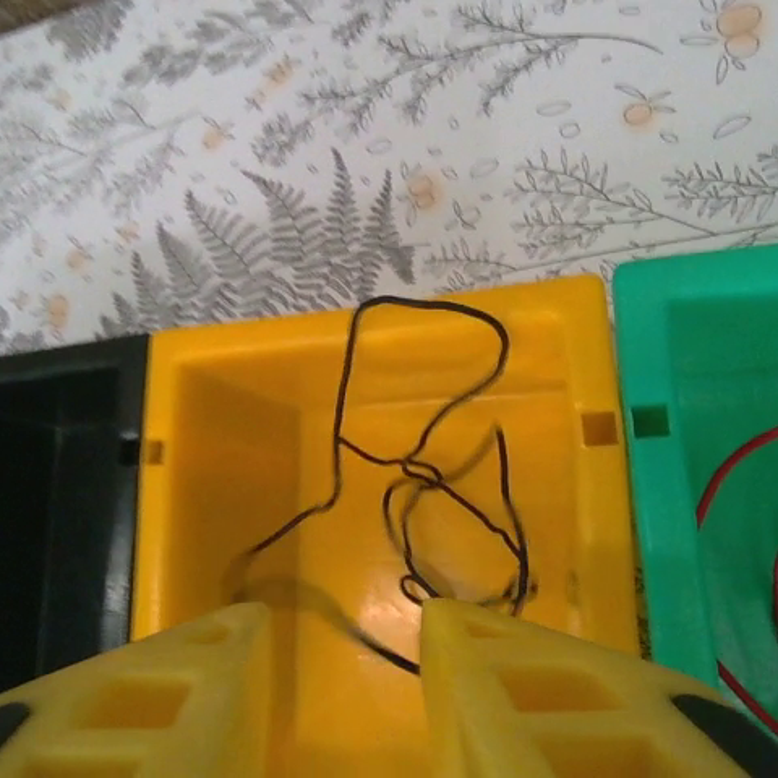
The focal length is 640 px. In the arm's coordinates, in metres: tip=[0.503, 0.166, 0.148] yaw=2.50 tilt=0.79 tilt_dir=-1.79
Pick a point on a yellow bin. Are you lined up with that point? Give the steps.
Yellow bin: at (239, 420)
Going straight down, the gripper lands at: (491, 592)
Error right in the image ≈ -0.064 m
Error up in the image ≈ 0.053 m
Image right, in the arm's axes = (cos(yaw), sin(yaw)) = (cos(2.50), sin(2.50)) = (-0.801, 0.598)
Image up, in the arm's axes = (-sin(yaw), cos(yaw)) = (-0.598, -0.801)
Move = error right * image right + error up * image up = -0.064 * (-0.801, 0.598) + 0.053 * (-0.598, -0.801) = (0.020, -0.081) m
New position = tip + move = (0.503, 0.166) + (0.020, -0.081) = (0.523, 0.085) m
Distance to move = sqrt(0.020^2 + (-0.081)^2) = 0.083 m
Lined up (within 0.02 m)? 0.083 >= 0.02, so no
